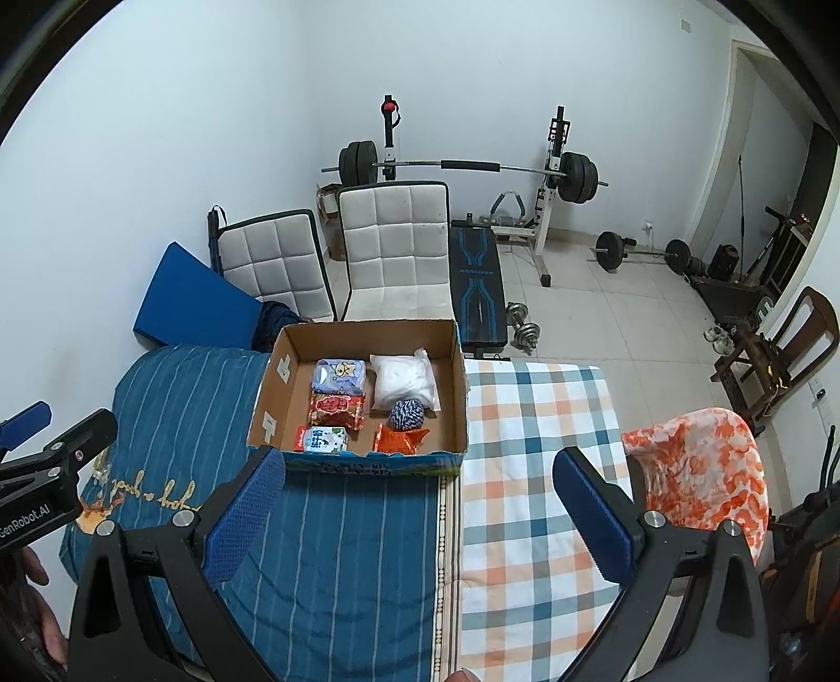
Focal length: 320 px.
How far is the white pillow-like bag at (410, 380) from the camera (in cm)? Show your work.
Actual size ~ 10.7 cm
Endpoints: (374, 382), (435, 380)
Apparent size = sqrt((435 - 374)**2 + (382 - 380)**2) = 61 px
Distance from the camera = focal length * actual size / apparent size = 320 * 10.7 / 61 = 56.1 cm
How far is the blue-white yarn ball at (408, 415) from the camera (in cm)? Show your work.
Actual size ~ 6.1 cm
Endpoints: (388, 415), (424, 415)
Apparent size = 424 - 388 = 36 px
Distance from the camera = focal length * actual size / apparent size = 320 * 6.1 / 36 = 54.2 cm
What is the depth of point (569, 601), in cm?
35.1
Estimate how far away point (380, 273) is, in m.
1.238
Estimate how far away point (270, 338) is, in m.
1.020
